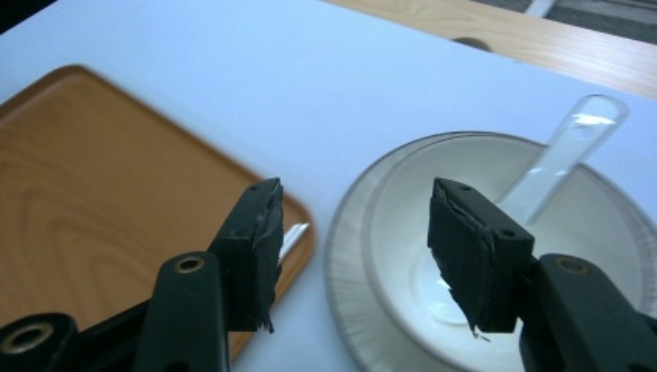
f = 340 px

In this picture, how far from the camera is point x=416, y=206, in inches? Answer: 7.9 in.
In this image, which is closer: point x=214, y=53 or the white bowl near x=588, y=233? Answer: The white bowl near x=588, y=233 is in front.
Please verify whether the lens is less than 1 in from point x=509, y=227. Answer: Nope.
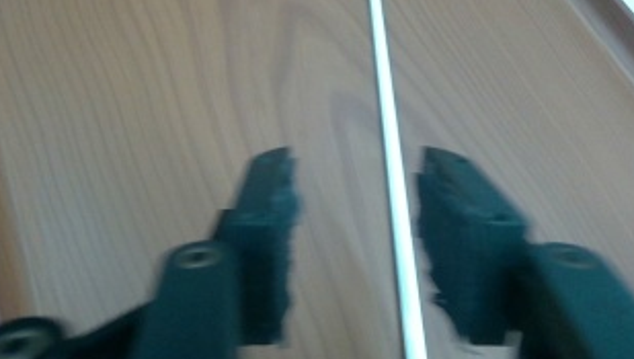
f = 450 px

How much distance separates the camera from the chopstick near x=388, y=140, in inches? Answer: 6.9 in or so.
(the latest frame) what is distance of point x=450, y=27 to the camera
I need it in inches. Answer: About 7.5 in.
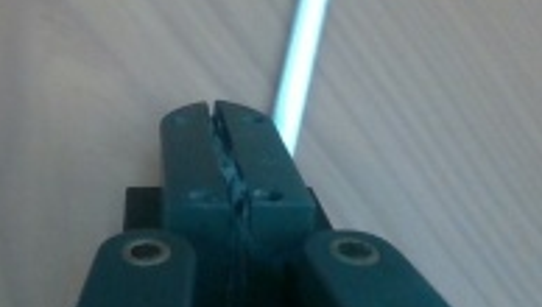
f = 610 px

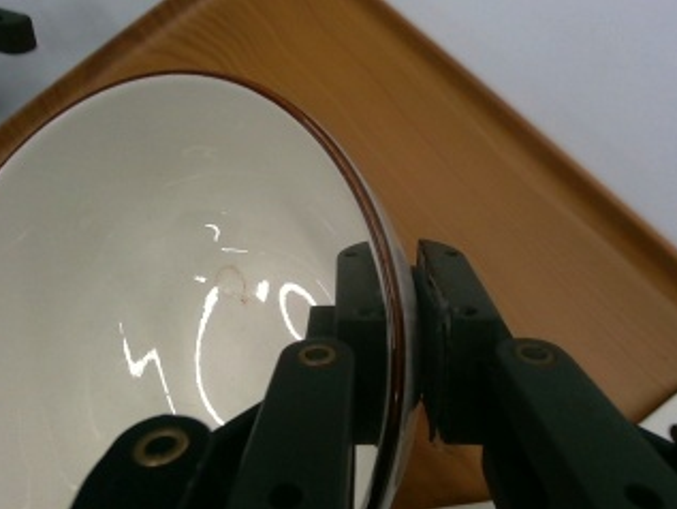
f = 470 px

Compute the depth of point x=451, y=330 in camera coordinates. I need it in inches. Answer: Maybe 2.9 in.
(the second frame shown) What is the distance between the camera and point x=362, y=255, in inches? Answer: Depth: 6.3 in.
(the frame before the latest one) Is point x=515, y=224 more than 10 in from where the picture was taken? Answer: Nope.
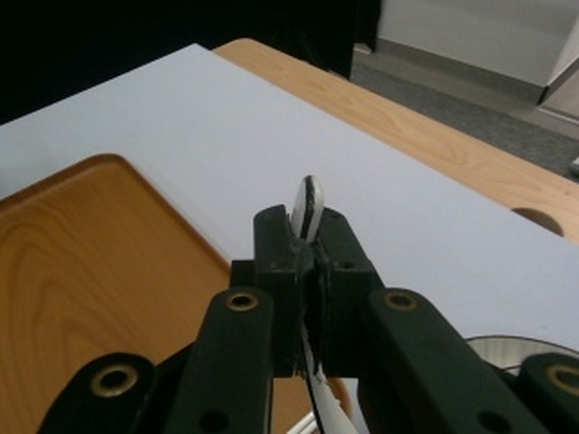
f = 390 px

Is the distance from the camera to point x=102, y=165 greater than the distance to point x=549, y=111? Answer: Nope.
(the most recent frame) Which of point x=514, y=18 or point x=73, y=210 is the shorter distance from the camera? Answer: Going with point x=73, y=210.
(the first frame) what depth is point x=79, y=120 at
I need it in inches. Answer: Around 13.3 in.
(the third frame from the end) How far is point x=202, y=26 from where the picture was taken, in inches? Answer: Around 4.7 in.
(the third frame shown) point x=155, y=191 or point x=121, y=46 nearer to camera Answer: point x=155, y=191
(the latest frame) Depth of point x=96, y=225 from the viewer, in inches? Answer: About 14.4 in from the camera.
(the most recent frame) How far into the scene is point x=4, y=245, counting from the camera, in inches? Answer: I'd say 13.9 in.
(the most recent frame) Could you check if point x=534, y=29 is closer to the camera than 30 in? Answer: Nope.
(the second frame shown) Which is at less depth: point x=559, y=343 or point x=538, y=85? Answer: The nearer one is point x=559, y=343.
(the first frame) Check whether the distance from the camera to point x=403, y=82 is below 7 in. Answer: Nope.
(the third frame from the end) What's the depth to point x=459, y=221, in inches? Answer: About 4.8 in.
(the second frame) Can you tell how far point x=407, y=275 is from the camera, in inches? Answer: Estimated at 6.3 in.
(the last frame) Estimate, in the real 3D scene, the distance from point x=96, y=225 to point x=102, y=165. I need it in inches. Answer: Straight line: 3.7 in.
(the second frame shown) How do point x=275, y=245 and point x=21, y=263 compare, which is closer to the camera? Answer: point x=275, y=245
